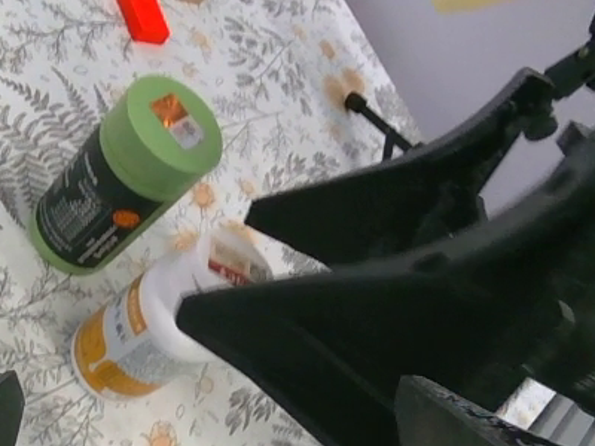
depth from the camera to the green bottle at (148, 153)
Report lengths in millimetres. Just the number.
260
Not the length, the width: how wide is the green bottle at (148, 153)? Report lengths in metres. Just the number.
0.046
